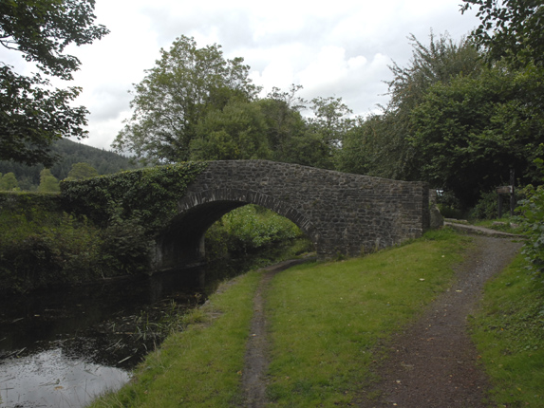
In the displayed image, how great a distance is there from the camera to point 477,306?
679 cm

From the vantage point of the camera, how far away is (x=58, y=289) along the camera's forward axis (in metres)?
12.9

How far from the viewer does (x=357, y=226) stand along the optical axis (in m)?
13.1

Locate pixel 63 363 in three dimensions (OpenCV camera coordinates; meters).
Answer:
(-3.83, 2.94, 7.16)

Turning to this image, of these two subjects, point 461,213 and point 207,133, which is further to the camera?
point 207,133

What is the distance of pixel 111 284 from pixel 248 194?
589 cm

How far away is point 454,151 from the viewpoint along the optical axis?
14.7m

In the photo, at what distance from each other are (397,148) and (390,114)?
1.88 m

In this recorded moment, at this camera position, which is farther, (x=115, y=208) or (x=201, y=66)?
(x=201, y=66)

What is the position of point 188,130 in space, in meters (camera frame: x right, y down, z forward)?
(-6.51, -5.74, 30.43)

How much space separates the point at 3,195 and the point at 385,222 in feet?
45.6

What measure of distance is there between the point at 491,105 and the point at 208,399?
14.8 metres

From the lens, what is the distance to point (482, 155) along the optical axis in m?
13.7

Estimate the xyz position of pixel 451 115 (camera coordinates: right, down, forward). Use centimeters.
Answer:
(700, -346, 1523)

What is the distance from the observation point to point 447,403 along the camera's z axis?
4.05 metres

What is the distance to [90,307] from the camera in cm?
1096

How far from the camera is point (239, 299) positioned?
9.77 m

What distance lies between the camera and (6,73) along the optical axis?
10.5 metres

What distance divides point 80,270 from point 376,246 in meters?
10.2

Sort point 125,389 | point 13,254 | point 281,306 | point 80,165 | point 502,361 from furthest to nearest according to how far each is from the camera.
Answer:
point 80,165, point 13,254, point 281,306, point 125,389, point 502,361

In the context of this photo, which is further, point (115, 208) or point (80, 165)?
point (80, 165)

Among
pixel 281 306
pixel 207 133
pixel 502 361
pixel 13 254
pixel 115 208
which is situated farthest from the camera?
pixel 207 133

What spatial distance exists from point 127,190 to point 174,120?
53.7ft
